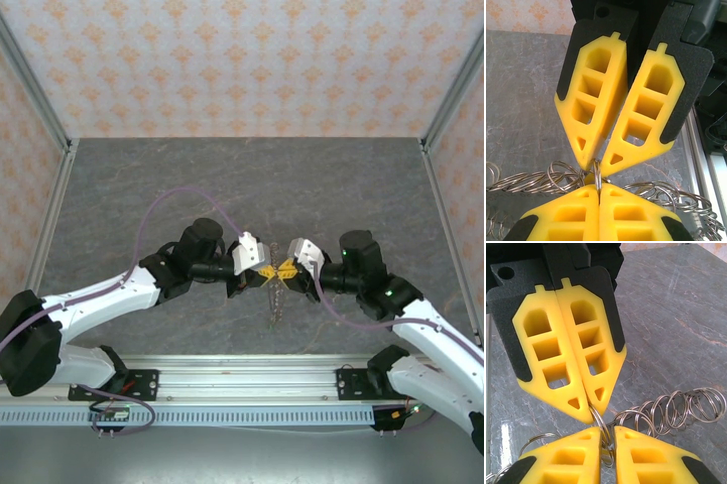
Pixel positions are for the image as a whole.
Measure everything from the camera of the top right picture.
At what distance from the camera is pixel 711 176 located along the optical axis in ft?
0.999

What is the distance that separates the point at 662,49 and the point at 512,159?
0.956 ft

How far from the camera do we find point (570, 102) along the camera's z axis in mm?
94

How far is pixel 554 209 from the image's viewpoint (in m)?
0.068

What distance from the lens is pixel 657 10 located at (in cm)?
9.0

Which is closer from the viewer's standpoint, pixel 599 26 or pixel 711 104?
pixel 599 26

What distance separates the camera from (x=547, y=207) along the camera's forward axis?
0.069m

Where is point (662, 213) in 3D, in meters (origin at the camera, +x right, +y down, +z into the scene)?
(0.019, 0.031, 0.067)

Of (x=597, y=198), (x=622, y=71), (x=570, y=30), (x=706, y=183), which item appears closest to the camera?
(x=597, y=198)

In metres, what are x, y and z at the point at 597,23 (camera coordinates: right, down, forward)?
(-0.004, -0.045, 0.091)

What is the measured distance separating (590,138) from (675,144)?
0.898ft

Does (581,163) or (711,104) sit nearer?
(581,163)

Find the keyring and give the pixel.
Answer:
[538,182]

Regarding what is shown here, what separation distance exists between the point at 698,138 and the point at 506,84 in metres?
0.392

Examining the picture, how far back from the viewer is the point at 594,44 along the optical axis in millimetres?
91

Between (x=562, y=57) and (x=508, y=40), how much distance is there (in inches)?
6.96

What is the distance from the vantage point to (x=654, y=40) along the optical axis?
3.27 inches

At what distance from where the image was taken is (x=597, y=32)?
0.090 meters
